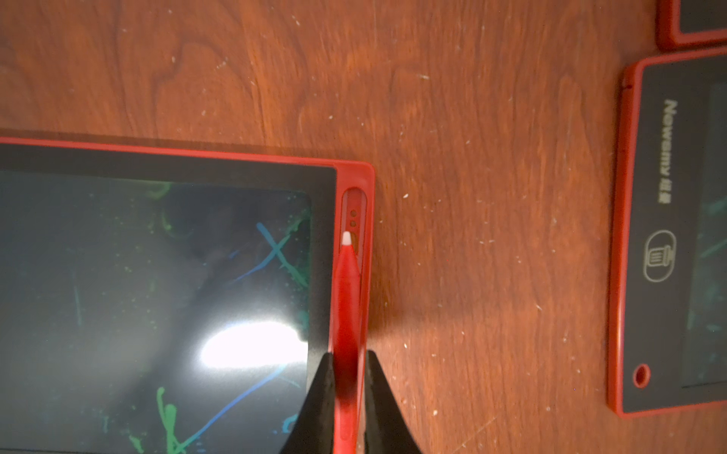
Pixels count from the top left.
Query: need distance the point at (269, 83) to the point at (244, 300)
a) 45 mm b) 80 mm c) 144 mm d) 25 mm
Result: b
Query: Which one is farther, camera-wise: the point at (269, 83) or the point at (378, 422)?
a) the point at (269, 83) b) the point at (378, 422)
Result: a
Query: Let me know the depth of the point at (244, 300).
a) 46 mm b) 70 mm c) 106 mm d) 30 mm
Result: c
Query: Depth reading at the point at (581, 62)?
a) 25 mm b) 50 mm c) 97 mm
Result: c
Query: Looking at this photo, what's the depth of the point at (486, 155)?
a) 55 mm b) 102 mm
Result: b
Query: Please tell me the depth of the point at (526, 334) as seen from the camera.
a) 57 mm b) 115 mm c) 230 mm
Result: b
Query: What is the depth value of the point at (380, 286)?
a) 109 mm b) 176 mm
Result: a
Query: Work out how far the point at (380, 286) is from the point at (526, 334).
a) 288 mm b) 142 mm c) 70 mm d) 584 mm
Result: c
